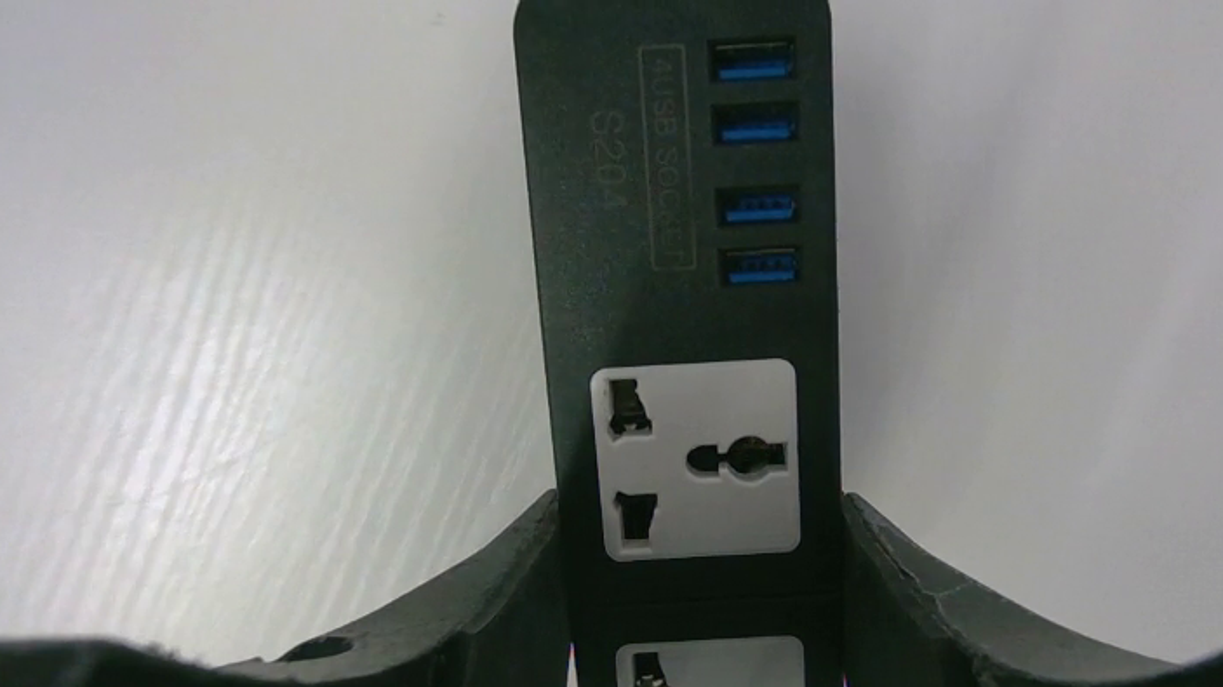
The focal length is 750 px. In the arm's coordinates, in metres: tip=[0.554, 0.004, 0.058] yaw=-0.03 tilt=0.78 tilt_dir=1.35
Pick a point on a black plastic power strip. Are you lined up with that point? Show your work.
Black plastic power strip: pixel (674, 87)
Where the gripper would land if lowered vertically: (706, 504)
Error right in the image ≈ -0.010 m
Error up in the image ≈ 0.070 m
Image right, in the arm's axes = (cos(yaw), sin(yaw)) = (cos(-0.03), sin(-0.03)) = (1.000, -0.030)
Image up, in the arm's axes = (-sin(yaw), cos(yaw)) = (0.030, 1.000)
Move = error right × image right + error up × image up = -0.010 × (1.000, -0.030) + 0.070 × (0.030, 1.000) = (-0.008, 0.070) m
New position = tip + move = (0.554, 0.004) + (-0.008, 0.070) = (0.546, 0.074) m
Length of the move = √((-0.008)² + 0.070²) = 0.070 m
Lined up (within 0.02 m)? 0.070 ≥ 0.02, so no
